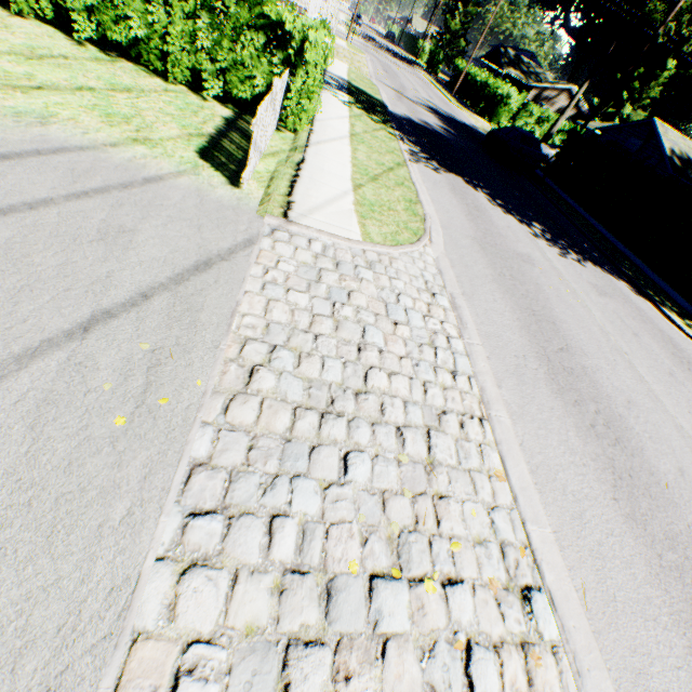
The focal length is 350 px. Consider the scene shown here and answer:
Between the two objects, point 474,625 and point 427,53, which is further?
point 427,53

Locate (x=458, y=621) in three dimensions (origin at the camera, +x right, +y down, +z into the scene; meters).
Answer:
(0.85, 2.06, 2.59)

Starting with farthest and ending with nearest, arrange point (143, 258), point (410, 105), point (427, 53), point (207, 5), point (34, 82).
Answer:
point (427, 53)
point (410, 105)
point (207, 5)
point (34, 82)
point (143, 258)

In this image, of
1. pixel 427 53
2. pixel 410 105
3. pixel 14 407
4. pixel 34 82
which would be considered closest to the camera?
pixel 14 407

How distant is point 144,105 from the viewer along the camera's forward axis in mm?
6641

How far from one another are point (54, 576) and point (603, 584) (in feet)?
14.9

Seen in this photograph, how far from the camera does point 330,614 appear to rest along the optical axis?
2336mm

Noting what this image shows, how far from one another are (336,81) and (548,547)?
19.2m

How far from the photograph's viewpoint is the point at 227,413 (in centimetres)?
306

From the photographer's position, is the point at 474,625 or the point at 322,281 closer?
the point at 474,625

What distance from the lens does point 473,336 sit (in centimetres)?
552

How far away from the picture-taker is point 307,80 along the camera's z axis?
7.88 meters

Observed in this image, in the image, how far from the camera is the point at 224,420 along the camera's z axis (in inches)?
119

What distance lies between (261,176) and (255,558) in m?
6.30

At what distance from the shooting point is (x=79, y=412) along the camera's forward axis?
103 inches

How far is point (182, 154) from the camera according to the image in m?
5.93

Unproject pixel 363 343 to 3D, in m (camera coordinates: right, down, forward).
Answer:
(0.22, -0.03, 4.34)

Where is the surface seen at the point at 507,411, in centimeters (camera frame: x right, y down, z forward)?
(215, 87, 459)

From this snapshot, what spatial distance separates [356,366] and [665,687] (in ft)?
12.7

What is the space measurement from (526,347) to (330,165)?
19.3 feet

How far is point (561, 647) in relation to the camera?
2.79 m

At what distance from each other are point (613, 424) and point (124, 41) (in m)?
11.7
